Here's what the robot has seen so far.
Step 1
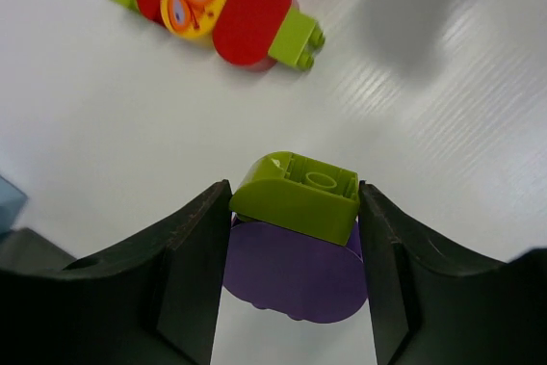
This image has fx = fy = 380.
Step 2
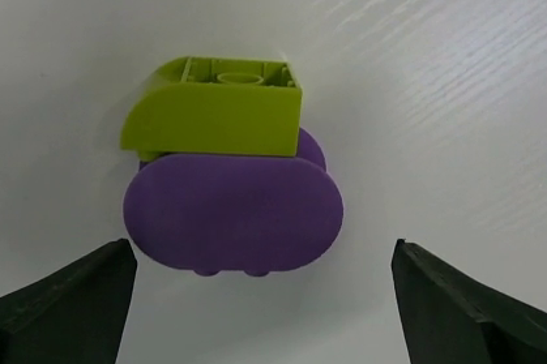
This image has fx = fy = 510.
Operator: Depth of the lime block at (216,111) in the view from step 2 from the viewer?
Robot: Looking through the camera, the lime block at (216,111) in the view from step 2 is about 0.134 metres away.
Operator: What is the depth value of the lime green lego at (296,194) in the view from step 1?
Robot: The camera sees the lime green lego at (296,194) in the view from step 1 at a depth of 0.136 metres.
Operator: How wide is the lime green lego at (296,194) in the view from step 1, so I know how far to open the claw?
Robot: To fit around the lime green lego at (296,194) in the view from step 1, the fingers should spread 0.043 metres.
